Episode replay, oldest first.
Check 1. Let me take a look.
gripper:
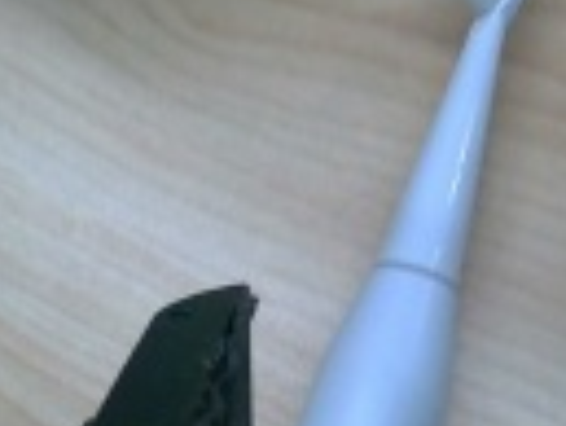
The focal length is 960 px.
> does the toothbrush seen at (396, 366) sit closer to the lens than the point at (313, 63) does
Yes
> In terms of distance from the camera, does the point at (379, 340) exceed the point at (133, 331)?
No
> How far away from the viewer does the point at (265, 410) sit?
The point at (265, 410) sits 0.174 metres from the camera.
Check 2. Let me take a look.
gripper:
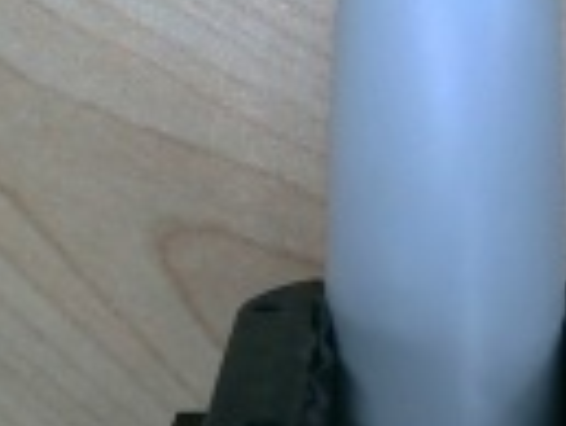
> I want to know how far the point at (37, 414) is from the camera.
Measured from the camera, the point at (37, 414) is 0.117 metres away.
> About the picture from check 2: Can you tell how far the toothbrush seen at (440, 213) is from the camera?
Relative to the camera, the toothbrush seen at (440, 213) sits at a depth of 0.081 metres.
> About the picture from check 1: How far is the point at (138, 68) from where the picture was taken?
The depth of the point at (138, 68) is 0.207 metres.
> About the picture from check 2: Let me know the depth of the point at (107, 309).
Measured from the camera, the point at (107, 309) is 0.117 metres away.
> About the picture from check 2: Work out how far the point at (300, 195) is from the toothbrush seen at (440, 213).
The point at (300, 195) and the toothbrush seen at (440, 213) sit about 0.035 metres from each other.
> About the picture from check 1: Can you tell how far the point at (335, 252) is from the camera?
The point at (335, 252) sits 0.185 metres from the camera.
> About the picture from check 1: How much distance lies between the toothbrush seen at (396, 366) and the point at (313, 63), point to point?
Taking depth into account, the toothbrush seen at (396, 366) and the point at (313, 63) are 0.075 metres apart.
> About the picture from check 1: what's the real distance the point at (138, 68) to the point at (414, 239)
Straight-line distance, the point at (138, 68) to the point at (414, 239): 0.076 metres.
